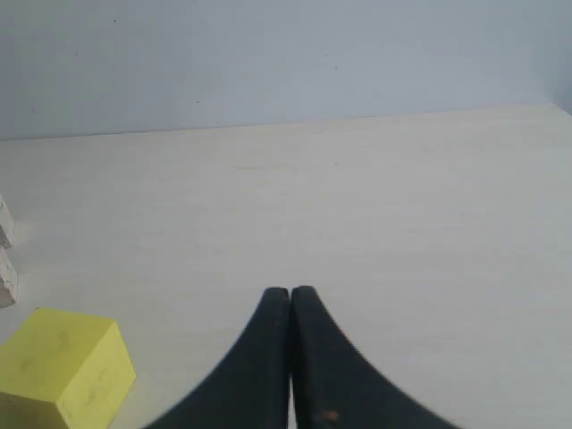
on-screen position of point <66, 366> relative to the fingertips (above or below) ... below
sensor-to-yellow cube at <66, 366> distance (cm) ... 26
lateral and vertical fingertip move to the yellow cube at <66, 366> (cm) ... 13 left, 11 down
